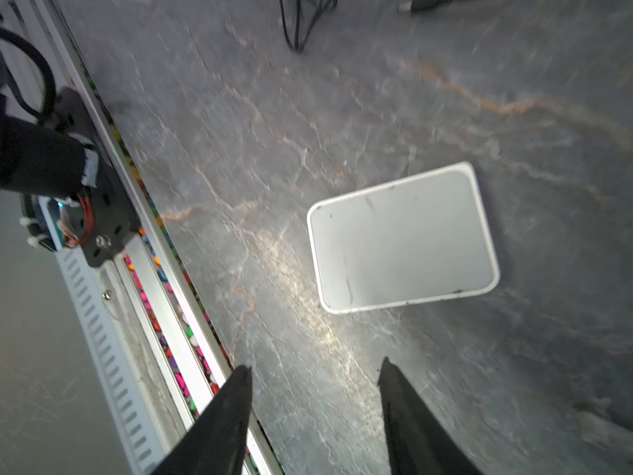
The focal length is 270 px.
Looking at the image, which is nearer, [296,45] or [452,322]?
[452,322]

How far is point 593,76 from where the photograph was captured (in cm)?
15.2

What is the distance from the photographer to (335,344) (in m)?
0.194

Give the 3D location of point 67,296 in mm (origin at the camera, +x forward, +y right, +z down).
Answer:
(290, -270, 60)

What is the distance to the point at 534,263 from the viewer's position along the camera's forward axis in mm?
158

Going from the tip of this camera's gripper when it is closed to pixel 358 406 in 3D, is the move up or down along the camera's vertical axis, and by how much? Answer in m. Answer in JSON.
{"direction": "down", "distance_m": 0.061}

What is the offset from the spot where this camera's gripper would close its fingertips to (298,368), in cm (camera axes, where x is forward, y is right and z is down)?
(10.6, -1.2, 4.4)

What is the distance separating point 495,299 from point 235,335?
18.9cm

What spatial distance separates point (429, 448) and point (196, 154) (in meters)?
0.256

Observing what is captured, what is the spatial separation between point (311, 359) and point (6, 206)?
0.431 metres

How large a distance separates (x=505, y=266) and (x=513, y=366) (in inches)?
2.15

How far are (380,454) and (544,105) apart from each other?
231 millimetres

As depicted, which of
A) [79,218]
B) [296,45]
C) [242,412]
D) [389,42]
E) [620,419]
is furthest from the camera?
[79,218]

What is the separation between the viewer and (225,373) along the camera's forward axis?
228 mm

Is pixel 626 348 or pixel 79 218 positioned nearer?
pixel 626 348

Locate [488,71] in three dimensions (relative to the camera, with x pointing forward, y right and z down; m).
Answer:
(0.170, 0.112, -0.101)

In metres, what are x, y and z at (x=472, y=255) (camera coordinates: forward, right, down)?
(0.169, 0.098, 0.010)

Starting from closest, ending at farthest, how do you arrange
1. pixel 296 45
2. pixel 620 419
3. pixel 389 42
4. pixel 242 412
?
pixel 242 412
pixel 620 419
pixel 389 42
pixel 296 45

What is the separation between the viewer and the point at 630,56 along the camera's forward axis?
0.148 metres

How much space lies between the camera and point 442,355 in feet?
0.563

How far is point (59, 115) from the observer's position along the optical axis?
293 mm

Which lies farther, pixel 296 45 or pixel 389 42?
pixel 296 45

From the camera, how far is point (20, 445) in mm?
300

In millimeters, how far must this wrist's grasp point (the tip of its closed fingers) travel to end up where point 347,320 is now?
99

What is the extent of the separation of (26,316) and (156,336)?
19.3 cm

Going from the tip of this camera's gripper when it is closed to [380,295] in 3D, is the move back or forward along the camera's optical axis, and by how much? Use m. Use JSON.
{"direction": "forward", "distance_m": 0.089}

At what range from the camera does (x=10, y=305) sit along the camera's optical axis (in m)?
0.320
